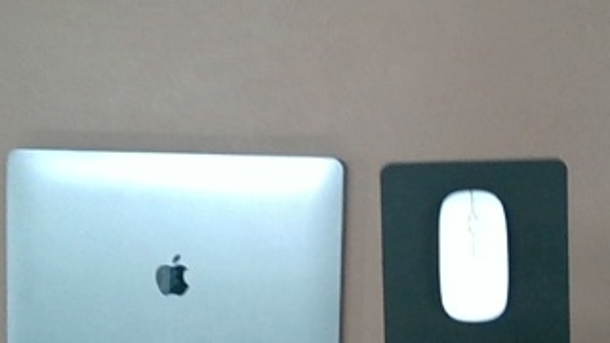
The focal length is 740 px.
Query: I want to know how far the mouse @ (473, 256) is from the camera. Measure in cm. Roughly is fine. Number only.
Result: 64
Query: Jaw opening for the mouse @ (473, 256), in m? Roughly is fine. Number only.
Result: 0.06
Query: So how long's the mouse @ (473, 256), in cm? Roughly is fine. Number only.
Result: 11
